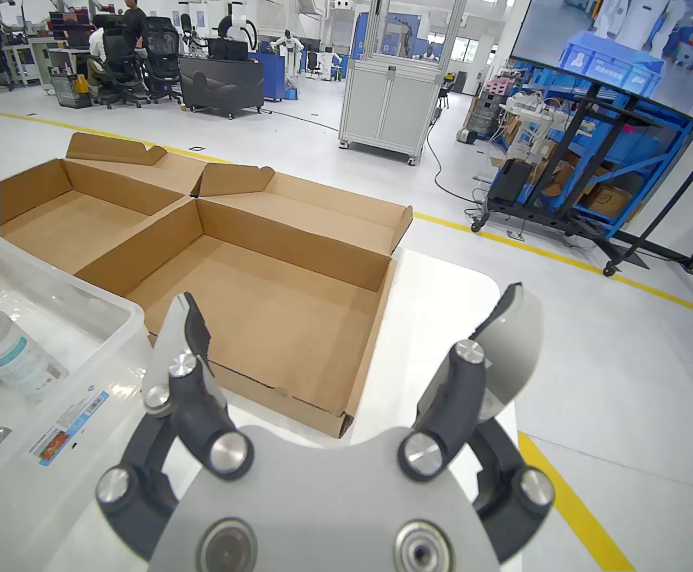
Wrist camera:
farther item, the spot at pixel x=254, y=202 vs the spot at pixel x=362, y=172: spot at pixel x=362, y=172
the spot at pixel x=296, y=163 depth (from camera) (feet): 8
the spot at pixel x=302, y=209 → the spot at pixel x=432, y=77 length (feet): 8
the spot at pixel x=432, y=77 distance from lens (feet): 7
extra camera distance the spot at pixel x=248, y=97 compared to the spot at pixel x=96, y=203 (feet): 10
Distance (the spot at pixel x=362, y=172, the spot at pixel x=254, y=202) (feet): 7
